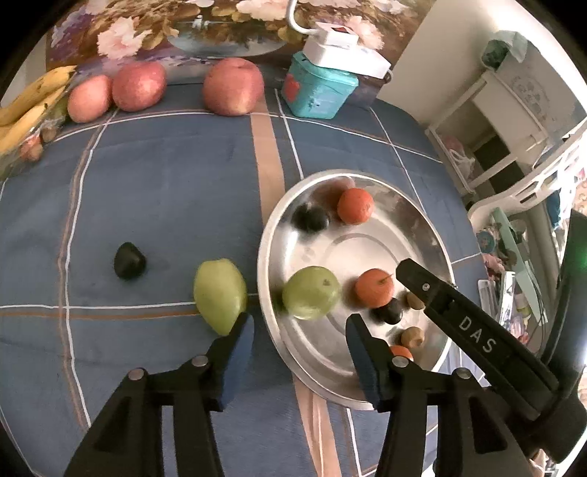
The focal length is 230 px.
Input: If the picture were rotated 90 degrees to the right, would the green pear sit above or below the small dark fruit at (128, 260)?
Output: below
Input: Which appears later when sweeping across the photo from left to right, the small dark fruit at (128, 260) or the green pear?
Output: the green pear
